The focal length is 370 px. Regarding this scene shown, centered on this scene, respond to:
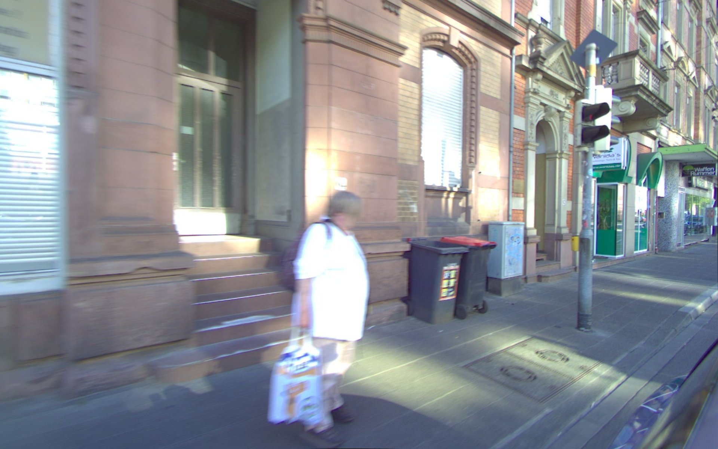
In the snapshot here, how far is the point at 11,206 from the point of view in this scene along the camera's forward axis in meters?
2.84

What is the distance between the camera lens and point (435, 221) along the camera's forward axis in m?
6.04

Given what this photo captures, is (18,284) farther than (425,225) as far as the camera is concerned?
No

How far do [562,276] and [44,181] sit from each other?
8.91m

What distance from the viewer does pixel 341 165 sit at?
442 cm

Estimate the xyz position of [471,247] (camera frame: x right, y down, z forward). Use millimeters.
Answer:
(1599, 361, 5062)

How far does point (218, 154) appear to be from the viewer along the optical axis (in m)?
5.58

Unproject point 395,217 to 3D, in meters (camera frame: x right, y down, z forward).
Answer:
(0.60, -0.03, 5.39)

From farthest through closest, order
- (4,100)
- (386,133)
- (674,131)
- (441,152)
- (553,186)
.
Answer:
(674,131)
(553,186)
(441,152)
(386,133)
(4,100)

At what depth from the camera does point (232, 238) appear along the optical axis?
15.7 ft

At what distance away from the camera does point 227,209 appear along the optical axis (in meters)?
5.69

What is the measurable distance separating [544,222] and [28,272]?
31.5ft

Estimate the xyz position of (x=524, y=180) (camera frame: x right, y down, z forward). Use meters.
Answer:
(3.59, -0.80, 7.81)

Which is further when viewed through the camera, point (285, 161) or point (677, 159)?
point (677, 159)

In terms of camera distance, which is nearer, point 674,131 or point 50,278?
point 50,278

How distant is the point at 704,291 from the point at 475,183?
195 inches

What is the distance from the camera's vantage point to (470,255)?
5141mm

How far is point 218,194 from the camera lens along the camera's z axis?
18.3 feet

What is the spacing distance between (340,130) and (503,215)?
431 cm

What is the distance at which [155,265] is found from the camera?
3.09 metres

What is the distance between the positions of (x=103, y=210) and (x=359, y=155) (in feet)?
8.92

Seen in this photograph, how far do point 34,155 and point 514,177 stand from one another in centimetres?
735

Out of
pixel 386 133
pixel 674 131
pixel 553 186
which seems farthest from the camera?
pixel 674 131
